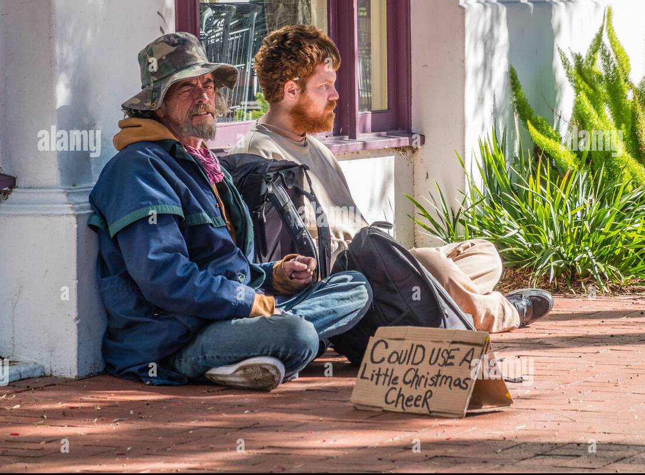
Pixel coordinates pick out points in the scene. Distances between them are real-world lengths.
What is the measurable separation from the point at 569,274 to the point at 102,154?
359 cm

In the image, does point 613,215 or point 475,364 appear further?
point 613,215

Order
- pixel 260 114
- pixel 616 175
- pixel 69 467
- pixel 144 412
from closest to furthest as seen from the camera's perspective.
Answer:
1. pixel 69 467
2. pixel 144 412
3. pixel 260 114
4. pixel 616 175

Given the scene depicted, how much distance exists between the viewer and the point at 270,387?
515cm

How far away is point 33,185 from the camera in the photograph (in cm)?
549

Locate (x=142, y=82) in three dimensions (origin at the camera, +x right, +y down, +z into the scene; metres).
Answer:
(-0.83, -0.71, 5.55)

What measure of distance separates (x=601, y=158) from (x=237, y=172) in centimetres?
392

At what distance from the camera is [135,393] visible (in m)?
5.16

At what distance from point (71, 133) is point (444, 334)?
1.98 m

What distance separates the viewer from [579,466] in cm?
393

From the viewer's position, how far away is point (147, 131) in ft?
17.3

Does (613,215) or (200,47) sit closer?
(200,47)

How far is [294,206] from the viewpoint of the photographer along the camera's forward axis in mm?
5838

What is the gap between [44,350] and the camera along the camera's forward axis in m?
5.45

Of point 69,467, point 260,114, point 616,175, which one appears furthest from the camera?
point 616,175

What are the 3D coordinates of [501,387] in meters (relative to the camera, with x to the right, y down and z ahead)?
(0.70, 0.59, 4.70)

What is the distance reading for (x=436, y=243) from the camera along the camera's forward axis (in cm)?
850

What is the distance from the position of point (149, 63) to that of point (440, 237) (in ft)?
11.2

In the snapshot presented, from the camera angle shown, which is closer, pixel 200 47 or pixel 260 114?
pixel 200 47

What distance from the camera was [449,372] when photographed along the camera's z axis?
4662 mm

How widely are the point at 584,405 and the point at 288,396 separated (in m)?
1.22

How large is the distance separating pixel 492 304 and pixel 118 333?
209 centimetres

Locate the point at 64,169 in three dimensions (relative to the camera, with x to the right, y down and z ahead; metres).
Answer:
(-1.17, -0.31, 5.46)
